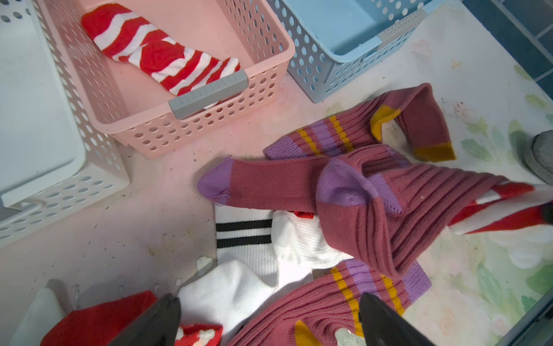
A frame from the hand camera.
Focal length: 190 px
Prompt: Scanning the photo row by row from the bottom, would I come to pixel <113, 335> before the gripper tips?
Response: Yes.

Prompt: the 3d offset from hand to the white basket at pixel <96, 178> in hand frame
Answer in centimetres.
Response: The move is 17.0 centimeters to the left, 0.8 centimeters up and 11.0 centimeters forward.

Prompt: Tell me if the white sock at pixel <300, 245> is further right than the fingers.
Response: Yes

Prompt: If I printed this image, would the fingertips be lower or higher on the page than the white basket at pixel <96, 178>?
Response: The fingertips are lower in the image.

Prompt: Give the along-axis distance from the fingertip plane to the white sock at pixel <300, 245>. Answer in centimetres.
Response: About 10.4 centimeters, forward only.

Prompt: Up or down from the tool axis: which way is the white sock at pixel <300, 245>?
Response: For pointing at the white sock at pixel <300, 245>, the required vertical shift in the gripper's frame is down.

